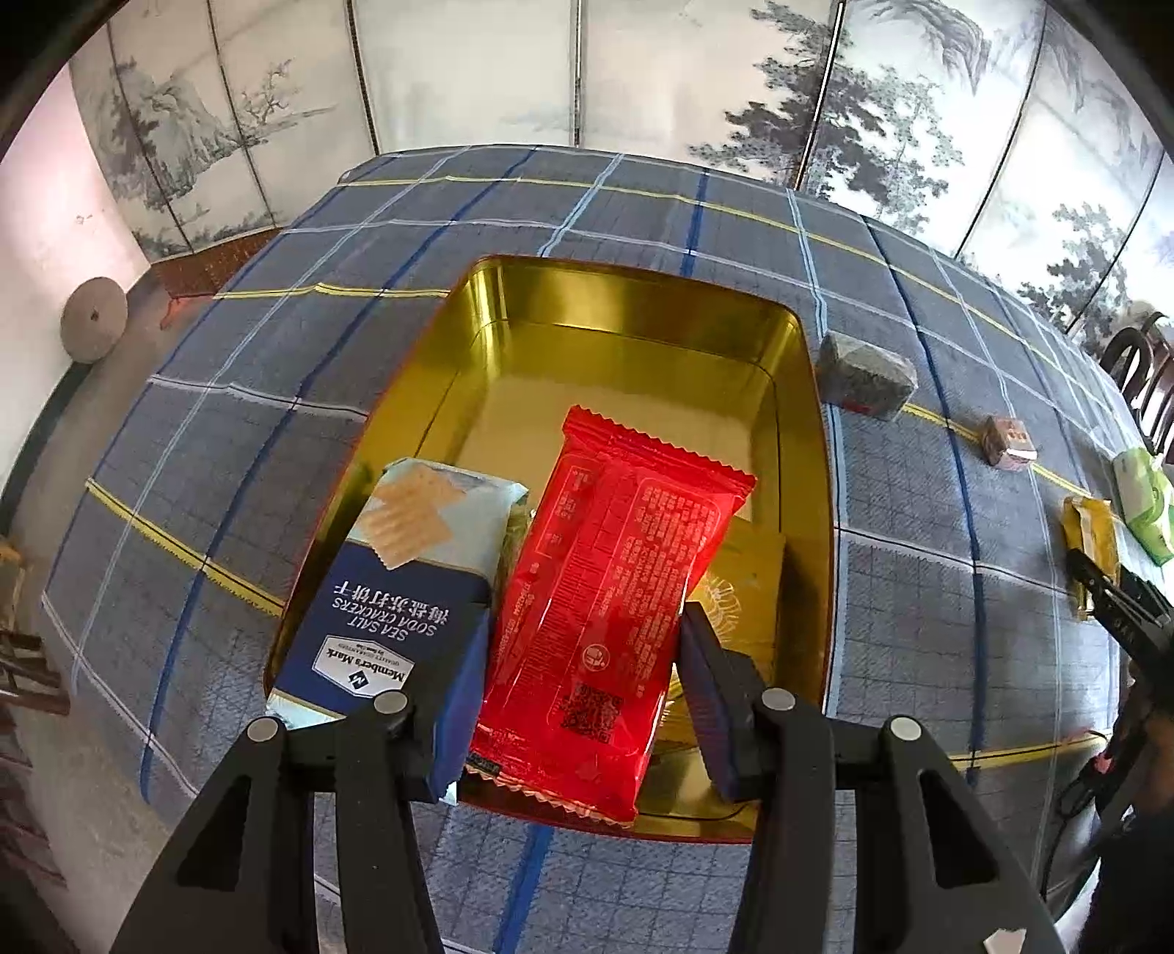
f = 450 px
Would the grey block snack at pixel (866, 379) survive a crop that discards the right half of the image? No.
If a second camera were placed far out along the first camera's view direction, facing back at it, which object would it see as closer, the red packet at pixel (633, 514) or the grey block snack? The grey block snack.
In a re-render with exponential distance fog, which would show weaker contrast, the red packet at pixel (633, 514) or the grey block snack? The grey block snack.
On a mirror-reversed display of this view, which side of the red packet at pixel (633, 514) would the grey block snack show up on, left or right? Left.
